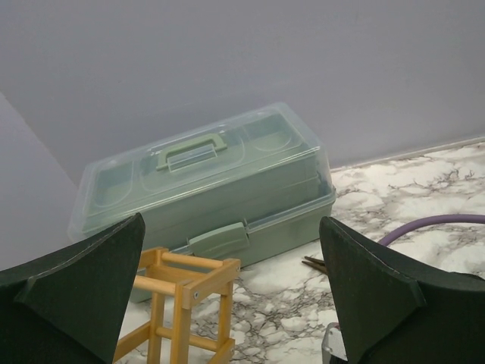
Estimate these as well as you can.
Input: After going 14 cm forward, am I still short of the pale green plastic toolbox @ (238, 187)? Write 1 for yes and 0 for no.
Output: 1
